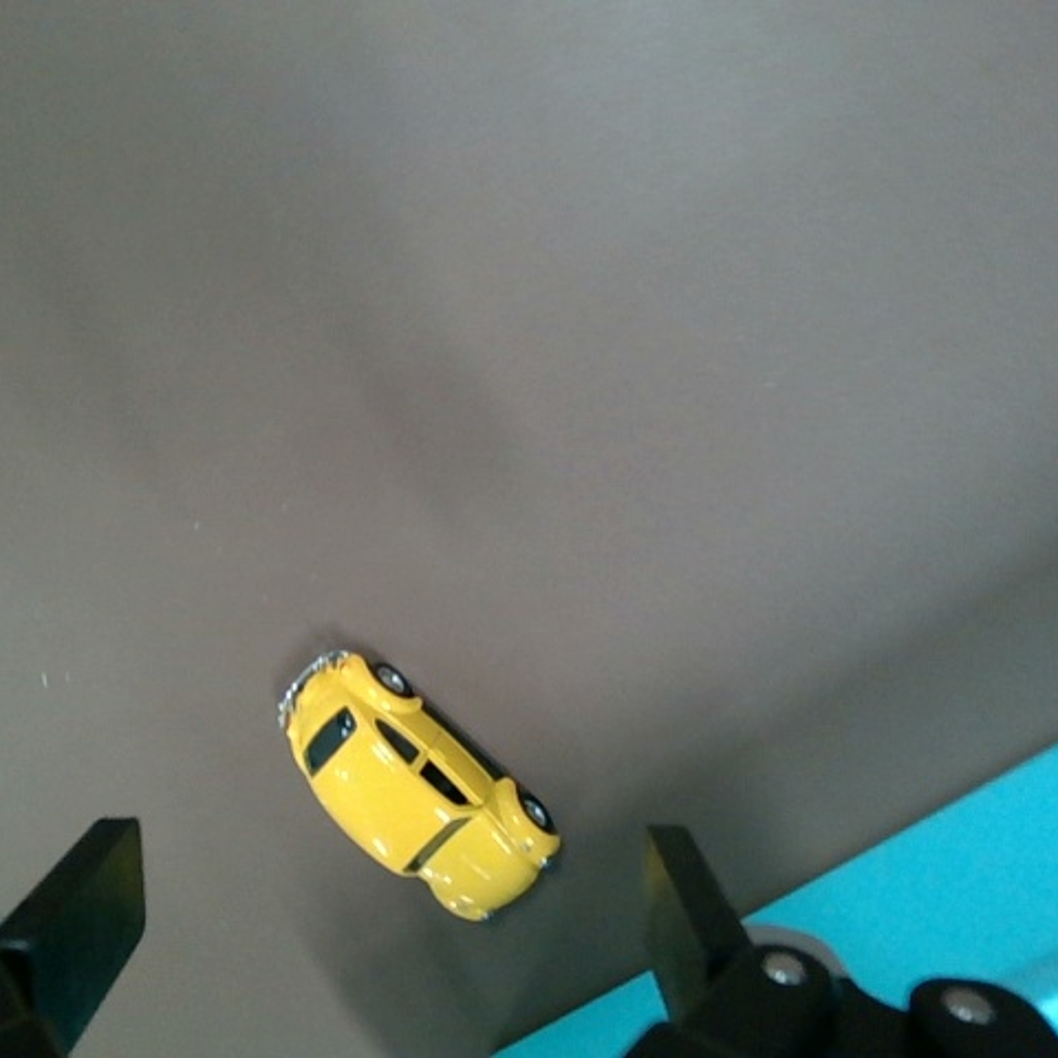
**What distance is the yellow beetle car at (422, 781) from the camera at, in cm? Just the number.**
28.0

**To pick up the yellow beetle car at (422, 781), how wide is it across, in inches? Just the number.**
2.0

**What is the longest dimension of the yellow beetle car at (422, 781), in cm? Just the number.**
11.0

